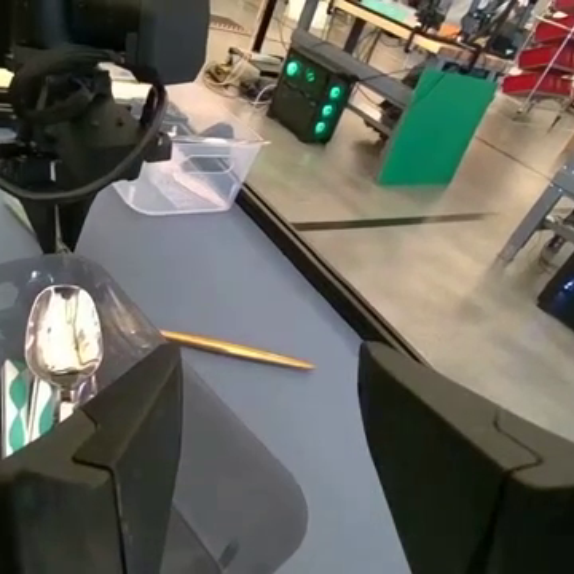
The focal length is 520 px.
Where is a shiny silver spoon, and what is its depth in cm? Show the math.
Pixel: (62, 327)
Edges: (28, 364), (101, 361)
Span in the image = √((101 - 28)² + (364 - 361)²) = 73 px
Real span ≈ 3.8 cm
Distance = focal length · real span / span in the image = 520 · 3.8 / 73 = 27.1 cm
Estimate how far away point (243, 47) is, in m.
4.674
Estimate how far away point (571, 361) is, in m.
2.356
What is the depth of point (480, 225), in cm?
334.5
